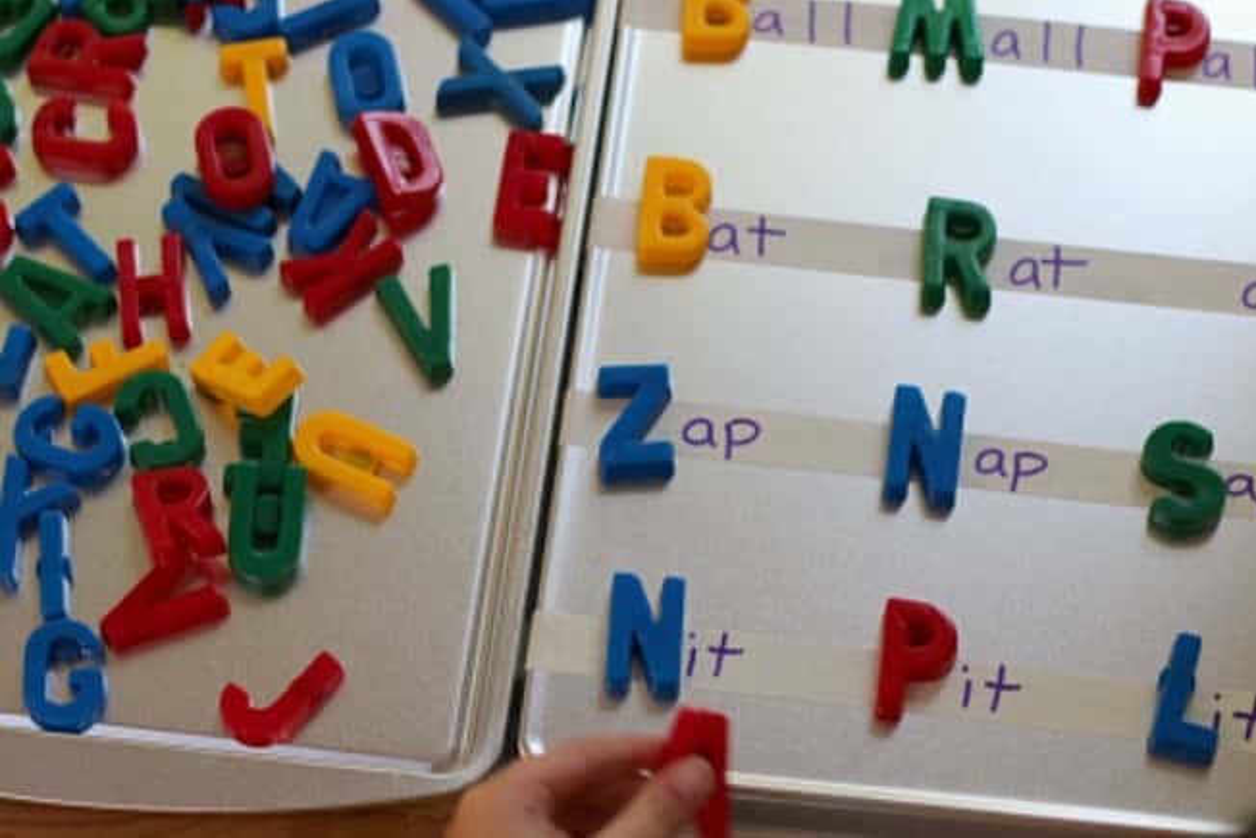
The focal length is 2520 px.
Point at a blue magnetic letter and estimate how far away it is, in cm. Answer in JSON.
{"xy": [1174, 707], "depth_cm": 69.1}
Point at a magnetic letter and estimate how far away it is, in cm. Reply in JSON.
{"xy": [646, 638], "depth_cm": 70.6}
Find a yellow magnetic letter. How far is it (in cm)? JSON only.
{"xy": [103, 370], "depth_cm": 74.5}
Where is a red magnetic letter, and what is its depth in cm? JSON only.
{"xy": [162, 607], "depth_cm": 70.9}
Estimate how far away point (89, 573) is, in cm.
72.1
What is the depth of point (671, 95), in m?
0.807
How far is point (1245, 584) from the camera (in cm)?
71.6
